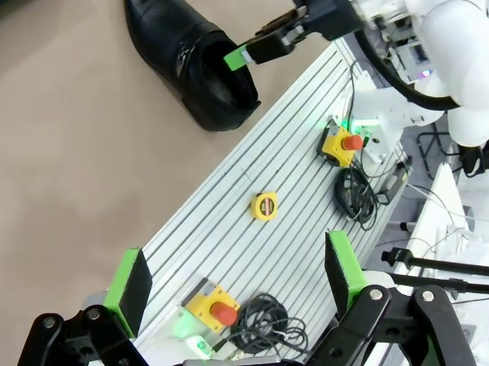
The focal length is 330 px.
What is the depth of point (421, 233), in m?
0.90
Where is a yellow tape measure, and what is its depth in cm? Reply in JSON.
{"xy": [264, 204], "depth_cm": 69.8}
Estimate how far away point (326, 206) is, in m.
0.83
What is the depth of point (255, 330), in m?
0.66
